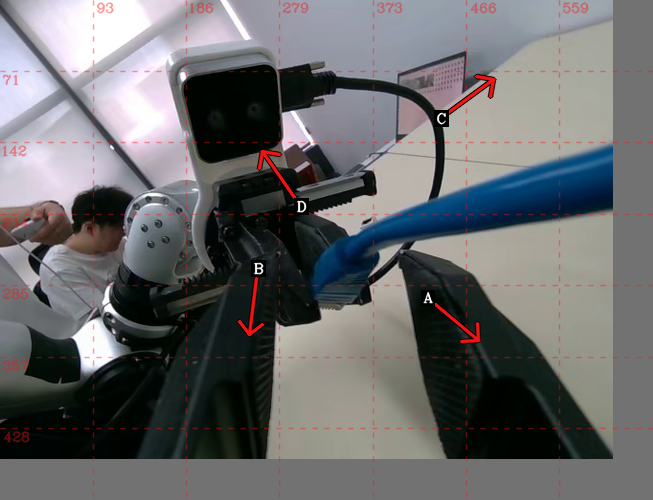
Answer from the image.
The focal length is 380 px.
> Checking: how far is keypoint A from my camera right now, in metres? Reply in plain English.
Approximately 0.062 m.
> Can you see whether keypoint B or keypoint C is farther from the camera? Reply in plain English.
Keypoint C is further away.
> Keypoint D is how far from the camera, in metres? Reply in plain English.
The camera is 0.173 m from keypoint D.
